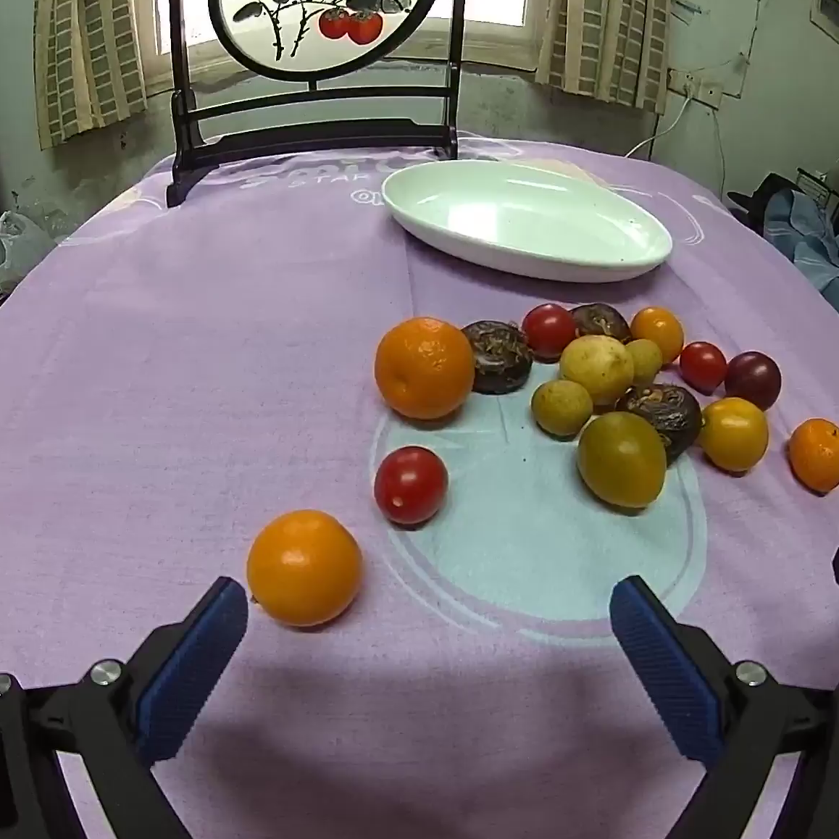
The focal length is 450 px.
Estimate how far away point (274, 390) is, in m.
0.214
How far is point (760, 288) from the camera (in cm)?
32.9
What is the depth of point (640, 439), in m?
0.165
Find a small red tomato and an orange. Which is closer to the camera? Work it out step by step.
Small red tomato: at (413, 477), depth ≈ 15.9 cm
Orange: at (425, 363), depth ≈ 18.2 cm
Comparison: 15.9 < 18.2
Answer: small red tomato
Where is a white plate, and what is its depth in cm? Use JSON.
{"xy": [506, 216], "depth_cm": 36.4}
